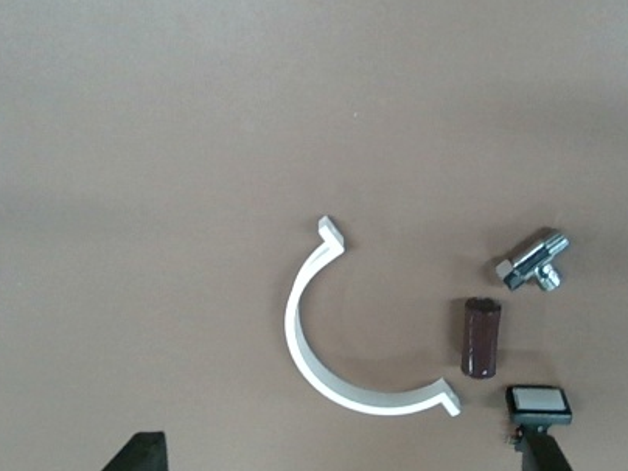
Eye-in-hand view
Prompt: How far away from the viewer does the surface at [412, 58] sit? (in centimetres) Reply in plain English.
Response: The estimated depth of the surface at [412, 58] from the camera is 43.4 centimetres.

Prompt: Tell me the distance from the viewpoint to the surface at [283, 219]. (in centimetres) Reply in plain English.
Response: The depth of the surface at [283, 219] is 48.5 centimetres.

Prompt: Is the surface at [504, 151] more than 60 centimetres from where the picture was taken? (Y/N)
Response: N.

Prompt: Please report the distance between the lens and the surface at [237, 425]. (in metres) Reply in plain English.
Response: From the lens, the surface at [237, 425] is about 0.551 metres away.

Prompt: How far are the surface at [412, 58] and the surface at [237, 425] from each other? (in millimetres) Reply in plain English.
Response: A straight line from the surface at [412, 58] to the surface at [237, 425] would be 351 millimetres long.

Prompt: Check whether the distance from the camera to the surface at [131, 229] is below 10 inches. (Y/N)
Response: N.

